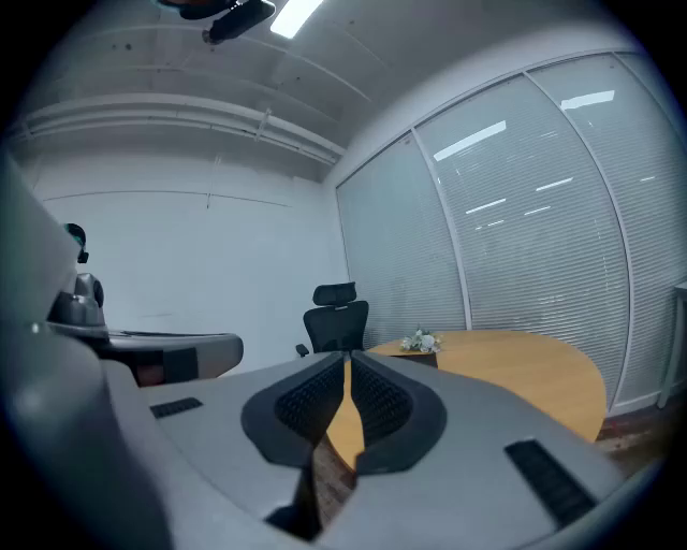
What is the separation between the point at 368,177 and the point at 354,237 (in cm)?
62.7

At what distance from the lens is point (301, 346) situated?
1.317 meters

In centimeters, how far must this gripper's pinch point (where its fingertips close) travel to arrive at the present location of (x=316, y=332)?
105.5

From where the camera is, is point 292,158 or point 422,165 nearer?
point 422,165

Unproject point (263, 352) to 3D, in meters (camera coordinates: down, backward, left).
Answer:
(0.686, -1.232, 0.733)

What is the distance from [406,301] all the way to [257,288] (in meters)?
1.272

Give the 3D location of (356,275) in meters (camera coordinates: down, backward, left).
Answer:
(0.017, -1.629, -0.090)

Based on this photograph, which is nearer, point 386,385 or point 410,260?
point 386,385

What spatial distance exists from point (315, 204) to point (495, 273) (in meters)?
1.931

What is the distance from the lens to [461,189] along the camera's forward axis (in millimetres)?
879

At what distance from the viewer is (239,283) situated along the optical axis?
1240mm

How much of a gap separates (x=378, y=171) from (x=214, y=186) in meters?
1.602

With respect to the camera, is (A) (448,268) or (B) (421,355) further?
(A) (448,268)

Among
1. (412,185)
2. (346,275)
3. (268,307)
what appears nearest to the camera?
(412,185)

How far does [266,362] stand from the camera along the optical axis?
48.17 inches

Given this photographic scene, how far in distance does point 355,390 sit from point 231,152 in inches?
91.63

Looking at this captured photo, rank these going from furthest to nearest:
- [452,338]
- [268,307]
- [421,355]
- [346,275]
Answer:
[346,275]
[268,307]
[452,338]
[421,355]

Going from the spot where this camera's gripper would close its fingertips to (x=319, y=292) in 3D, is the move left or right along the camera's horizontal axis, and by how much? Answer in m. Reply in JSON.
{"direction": "left", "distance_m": 0.191}

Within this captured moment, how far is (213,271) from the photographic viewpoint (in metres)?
1.114

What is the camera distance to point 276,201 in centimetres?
160.1

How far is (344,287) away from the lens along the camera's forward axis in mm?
1108

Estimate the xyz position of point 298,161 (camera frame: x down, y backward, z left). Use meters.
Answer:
(-1.548, -1.926, 0.678)

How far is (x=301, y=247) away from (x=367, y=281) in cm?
78.6

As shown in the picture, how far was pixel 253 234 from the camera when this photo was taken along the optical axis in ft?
4.548

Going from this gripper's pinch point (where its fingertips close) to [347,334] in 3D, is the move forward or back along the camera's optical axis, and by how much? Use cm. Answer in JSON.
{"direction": "forward", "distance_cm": 109.4}

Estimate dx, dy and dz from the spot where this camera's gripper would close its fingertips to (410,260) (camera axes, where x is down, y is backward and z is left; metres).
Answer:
(-0.156, -1.094, -0.489)

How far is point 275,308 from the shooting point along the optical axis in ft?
4.540
